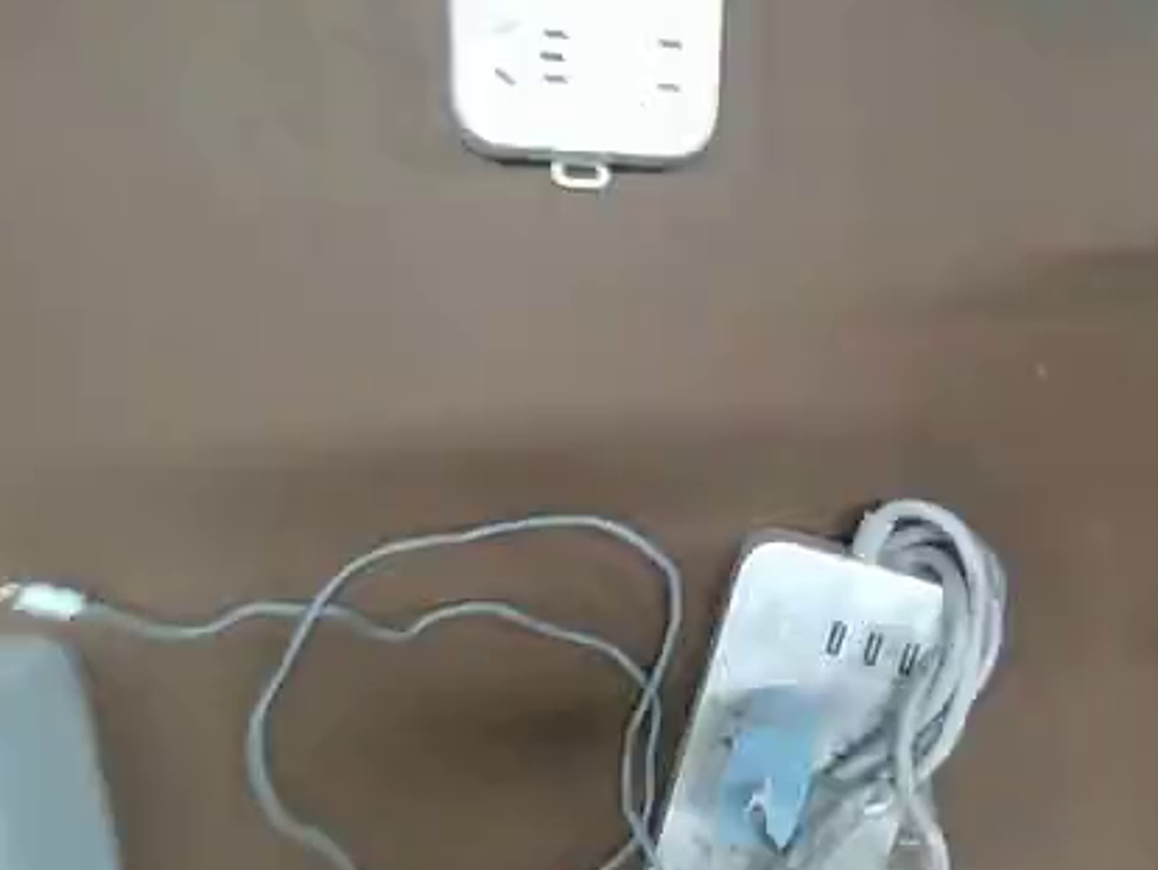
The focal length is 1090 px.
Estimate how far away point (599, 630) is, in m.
0.405
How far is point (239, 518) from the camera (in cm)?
36.3
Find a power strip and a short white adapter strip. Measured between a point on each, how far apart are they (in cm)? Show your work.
Power strip: at (585, 4), depth ≈ 32.0 cm
Short white adapter strip: at (823, 644), depth ≈ 38.9 cm
Gap across the image ≈ 20.9 cm
Depth gap = 38.9 - 32.0 = 6.9 cm
Distance = √(gap across the image² + depth gap²) = √(20.9² + 6.9²) = 22.0 cm
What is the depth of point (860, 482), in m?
0.412
